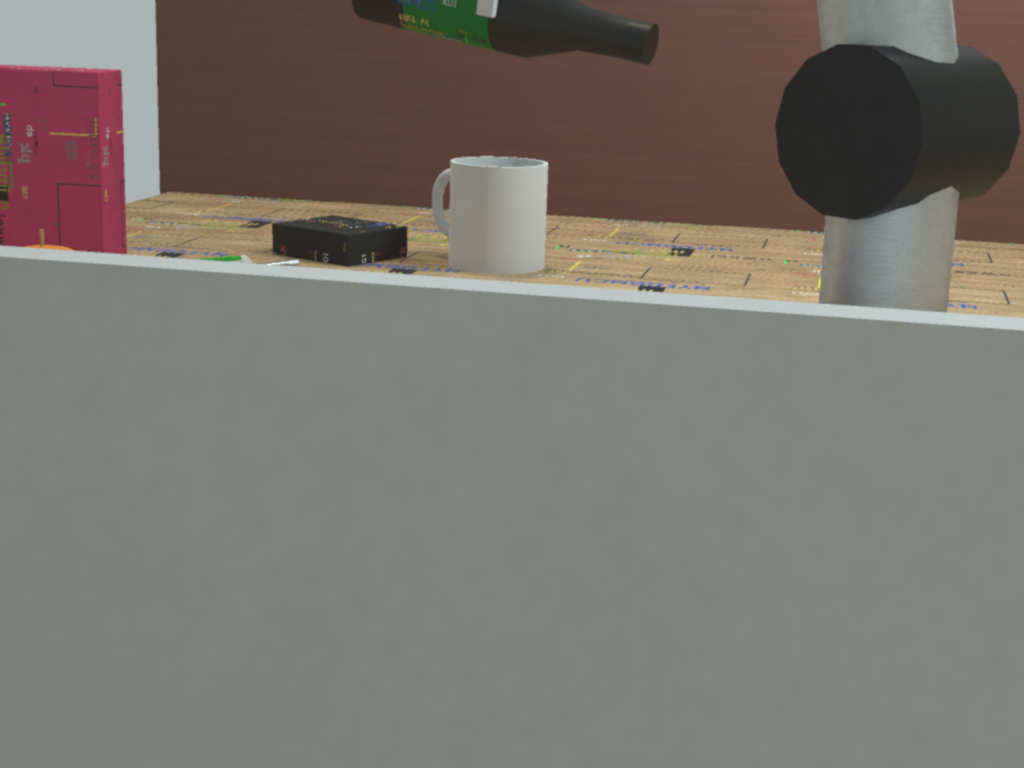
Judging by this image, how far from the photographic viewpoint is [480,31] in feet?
3.786

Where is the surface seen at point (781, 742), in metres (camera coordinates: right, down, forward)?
(0.088, 0.116, 0.513)

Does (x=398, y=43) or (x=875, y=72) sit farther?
(x=398, y=43)

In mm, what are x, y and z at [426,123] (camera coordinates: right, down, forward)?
(-93, -284, 1722)

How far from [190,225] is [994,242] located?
81.5cm

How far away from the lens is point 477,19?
3.770 feet

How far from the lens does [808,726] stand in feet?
1.671

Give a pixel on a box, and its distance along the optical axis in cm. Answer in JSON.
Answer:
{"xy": [62, 158], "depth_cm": 106.2}

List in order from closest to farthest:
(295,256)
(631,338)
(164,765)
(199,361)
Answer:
(631,338), (199,361), (164,765), (295,256)

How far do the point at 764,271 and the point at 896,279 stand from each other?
47.4 centimetres

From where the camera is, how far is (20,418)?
0.548 meters

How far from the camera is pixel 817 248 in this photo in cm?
154.4

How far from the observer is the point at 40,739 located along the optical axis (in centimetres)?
57.7

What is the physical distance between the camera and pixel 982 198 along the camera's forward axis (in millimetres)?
1611

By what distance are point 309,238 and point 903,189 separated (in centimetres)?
63.4

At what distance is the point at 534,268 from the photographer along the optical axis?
4.481ft

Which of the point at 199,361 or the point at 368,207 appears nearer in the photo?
the point at 199,361

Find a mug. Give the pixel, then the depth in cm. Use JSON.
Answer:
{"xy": [494, 214], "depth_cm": 133.8}

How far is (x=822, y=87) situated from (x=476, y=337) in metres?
0.483
